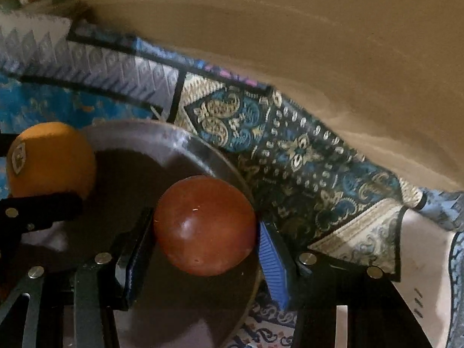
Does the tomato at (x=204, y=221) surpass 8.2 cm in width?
nope
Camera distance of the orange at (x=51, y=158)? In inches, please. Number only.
4.6
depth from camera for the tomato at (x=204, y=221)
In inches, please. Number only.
3.5
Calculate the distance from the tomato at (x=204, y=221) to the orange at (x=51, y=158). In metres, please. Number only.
0.098
